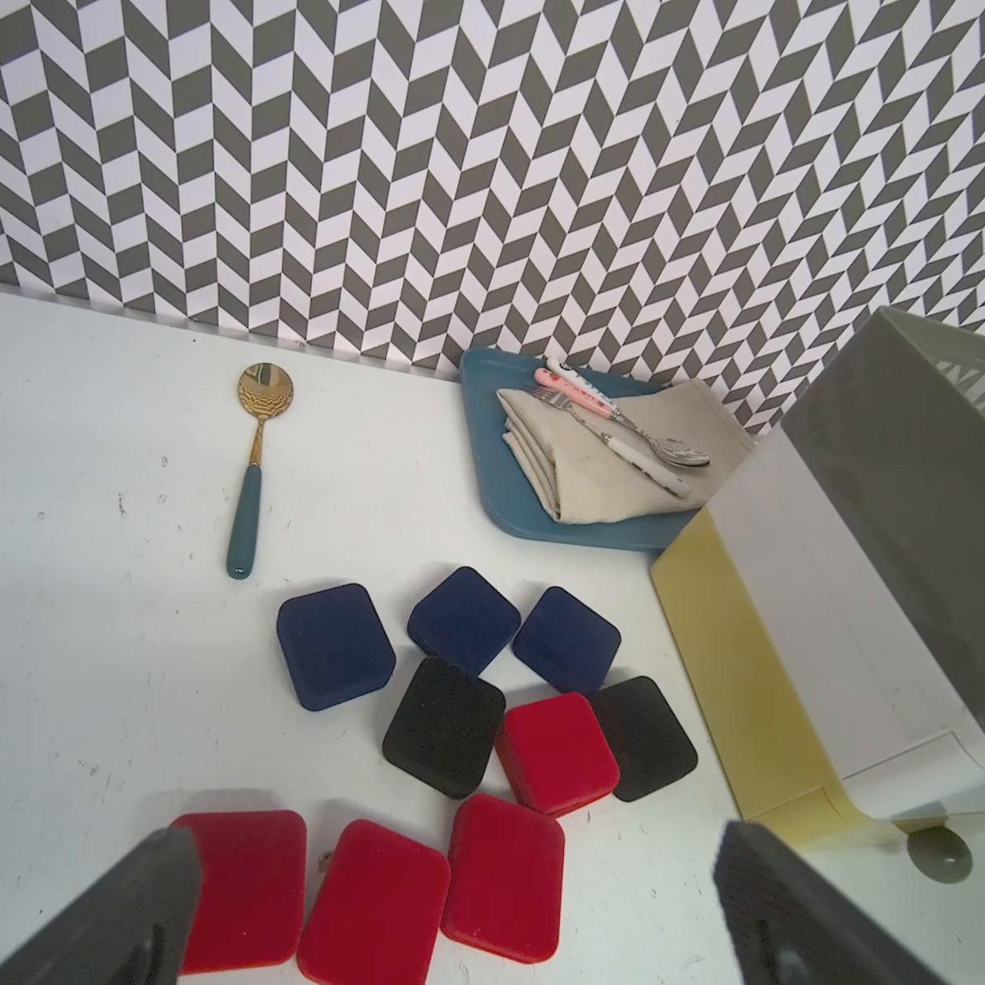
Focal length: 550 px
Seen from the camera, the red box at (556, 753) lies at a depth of 0.31 m.
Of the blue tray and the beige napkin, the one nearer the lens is the beige napkin.
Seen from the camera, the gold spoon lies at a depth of 0.45 m.
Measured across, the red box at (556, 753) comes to 0.06 m.
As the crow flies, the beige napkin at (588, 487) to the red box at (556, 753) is 0.20 m.
